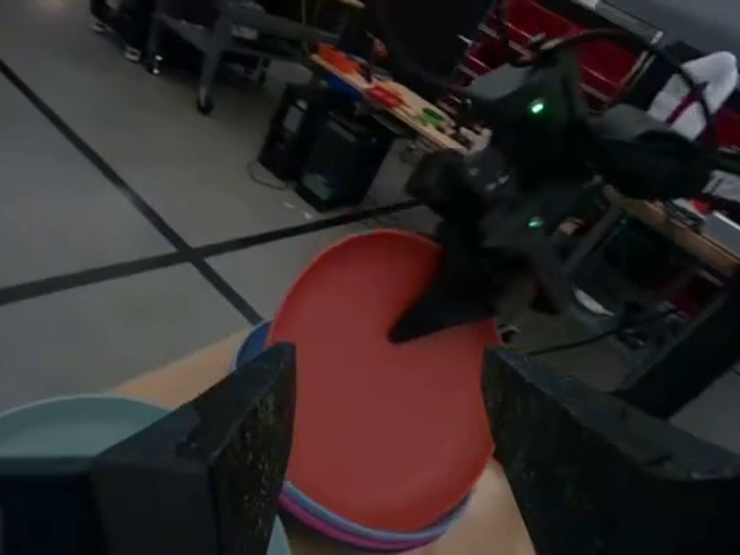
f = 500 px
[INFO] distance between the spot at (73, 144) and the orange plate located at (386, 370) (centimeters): 266
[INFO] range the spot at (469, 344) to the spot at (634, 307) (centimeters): 300
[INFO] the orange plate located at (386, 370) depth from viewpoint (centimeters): 38
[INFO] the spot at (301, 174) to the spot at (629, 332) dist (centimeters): 222
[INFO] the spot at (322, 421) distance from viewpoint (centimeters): 35
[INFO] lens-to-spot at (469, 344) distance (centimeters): 40
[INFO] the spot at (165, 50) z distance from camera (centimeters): 369
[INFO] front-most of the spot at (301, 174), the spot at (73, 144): spot at (73, 144)
